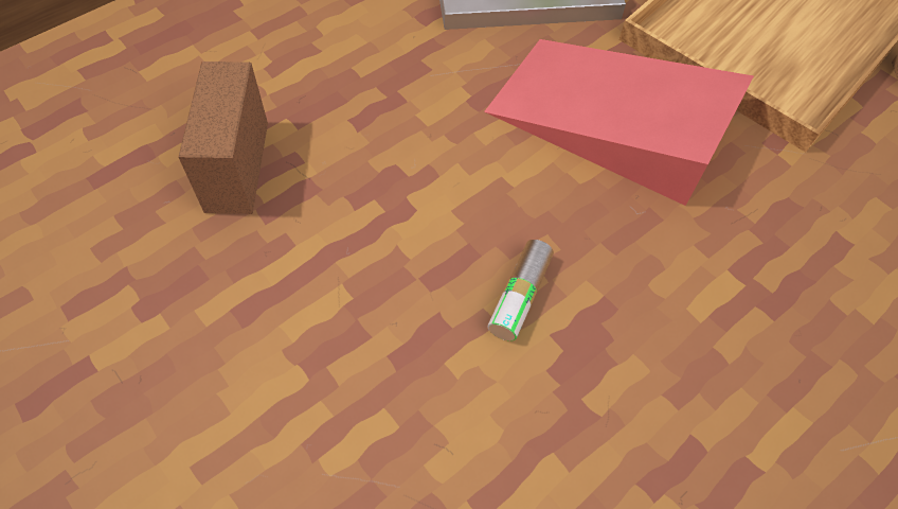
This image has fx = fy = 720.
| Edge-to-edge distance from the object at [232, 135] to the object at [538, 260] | 13.3 centimeters |
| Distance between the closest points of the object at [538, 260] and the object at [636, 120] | 6.7 centimeters |
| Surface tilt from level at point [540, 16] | 90 deg |
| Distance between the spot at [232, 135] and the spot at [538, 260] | 15.4 centimeters |
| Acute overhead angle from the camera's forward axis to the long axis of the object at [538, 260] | 21 deg |
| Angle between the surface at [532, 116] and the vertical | 74 deg |
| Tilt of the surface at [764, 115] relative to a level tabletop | 90 deg |
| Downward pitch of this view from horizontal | 59 deg |
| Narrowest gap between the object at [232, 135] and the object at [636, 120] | 12.0 centimeters |
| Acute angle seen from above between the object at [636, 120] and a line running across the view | 31 deg |
